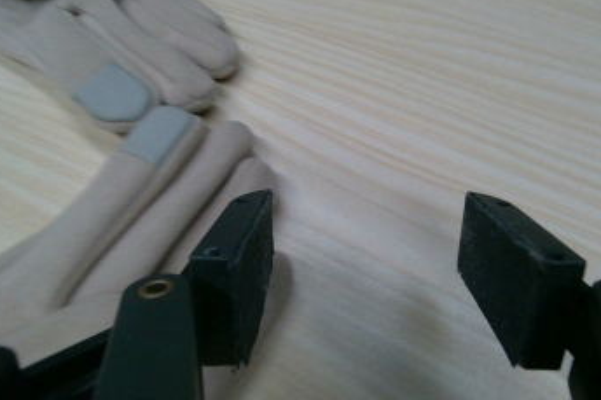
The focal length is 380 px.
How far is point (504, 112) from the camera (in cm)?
16.7
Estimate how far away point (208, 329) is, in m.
0.07
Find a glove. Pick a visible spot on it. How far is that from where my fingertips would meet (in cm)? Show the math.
Where the fingertips would meet: at (359, 212), depth ≈ 11.2 cm
Glove: at (133, 46), depth ≈ 15.8 cm
Forward = object depth - fingertip depth = 15.8 - 11.2 = 4.6 cm
Right of the fingertips ≈ -9.1 cm
Down from the fingertips ≈ -6.7 cm
Distance = √(forward² + right² + down²) = √(4.6² + (-9.1)² + (-6.7)²) = 12.2 cm
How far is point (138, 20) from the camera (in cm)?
17.3
